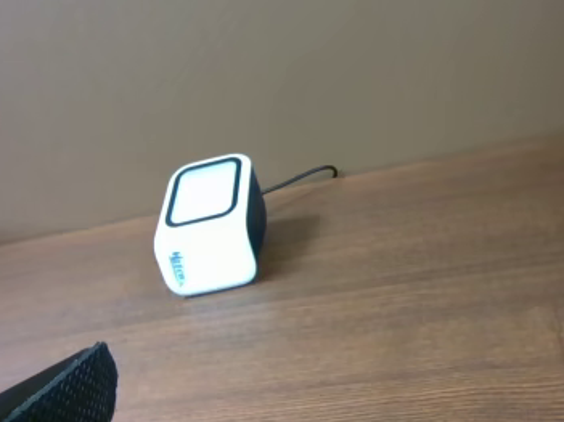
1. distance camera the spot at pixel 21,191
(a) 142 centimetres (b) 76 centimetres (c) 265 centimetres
(b)
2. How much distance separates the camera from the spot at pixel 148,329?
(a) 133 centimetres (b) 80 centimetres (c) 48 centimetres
(c)
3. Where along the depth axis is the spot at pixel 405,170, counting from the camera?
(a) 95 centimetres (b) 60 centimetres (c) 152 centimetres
(b)
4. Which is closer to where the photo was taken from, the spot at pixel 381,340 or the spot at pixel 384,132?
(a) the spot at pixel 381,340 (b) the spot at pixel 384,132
(a)
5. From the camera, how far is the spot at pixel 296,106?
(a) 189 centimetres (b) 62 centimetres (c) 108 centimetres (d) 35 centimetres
(b)
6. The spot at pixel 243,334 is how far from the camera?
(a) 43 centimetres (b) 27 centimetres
(a)
